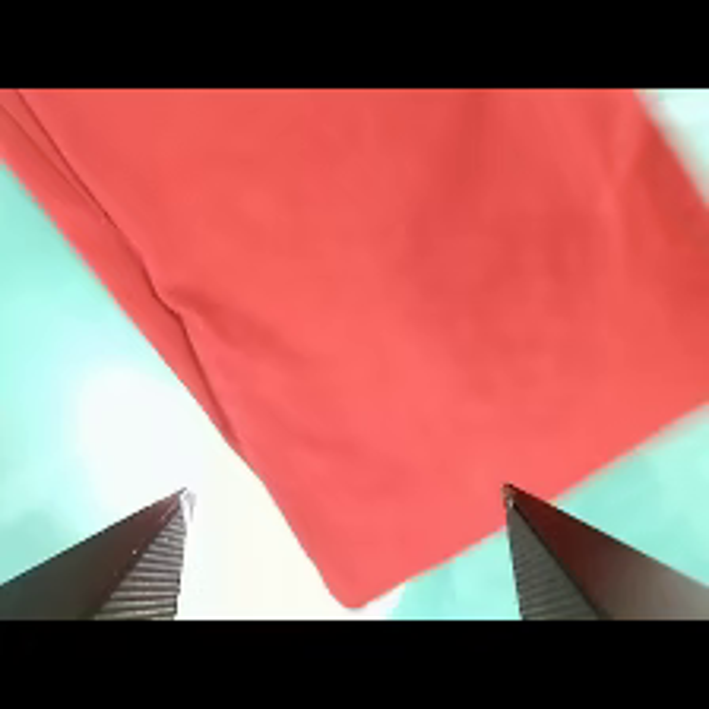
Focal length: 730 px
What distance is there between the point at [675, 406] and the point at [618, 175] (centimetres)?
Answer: 9.4
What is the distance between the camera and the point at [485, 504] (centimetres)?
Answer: 30.9
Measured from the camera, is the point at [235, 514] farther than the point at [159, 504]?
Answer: yes
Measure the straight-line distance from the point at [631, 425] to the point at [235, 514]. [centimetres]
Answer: 17.2
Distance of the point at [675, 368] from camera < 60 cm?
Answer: yes
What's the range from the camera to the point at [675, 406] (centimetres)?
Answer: 29.2
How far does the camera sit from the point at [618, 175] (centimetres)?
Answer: 27.9
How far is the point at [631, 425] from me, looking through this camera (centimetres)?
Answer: 29.6
